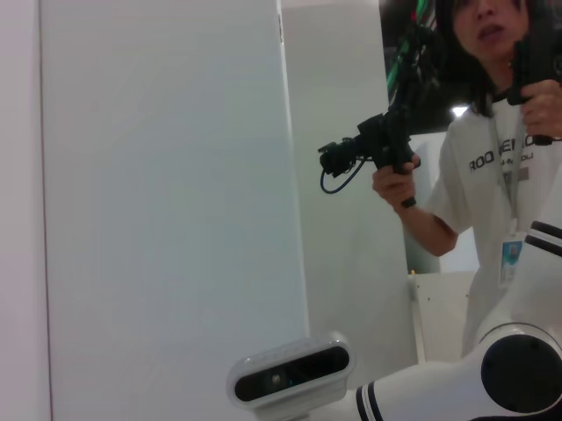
the spot at (489, 285) camera depth ... 1007 millimeters.
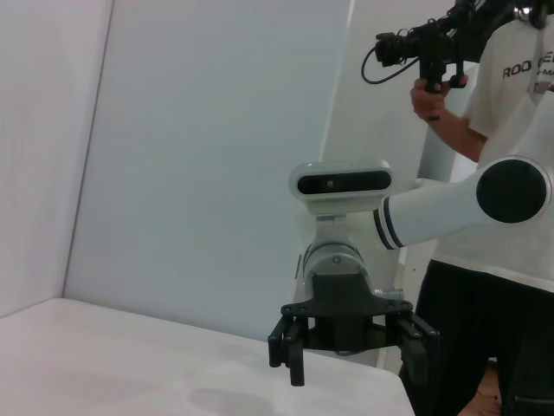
the person located at (495, 87) camera depth ... 1157 millimeters.
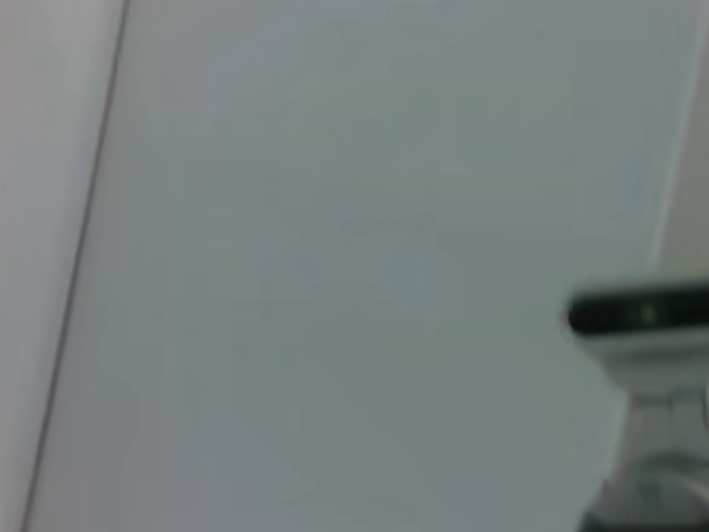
the spot at (262, 37) camera depth ... 858 millimeters.
